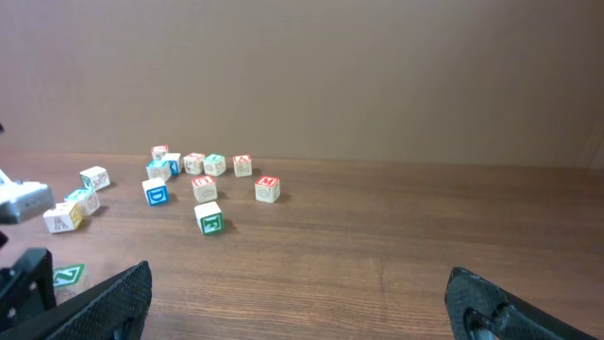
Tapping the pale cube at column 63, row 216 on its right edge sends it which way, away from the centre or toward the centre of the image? Away from the centre.
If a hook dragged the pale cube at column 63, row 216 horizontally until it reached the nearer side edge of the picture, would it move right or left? Left.
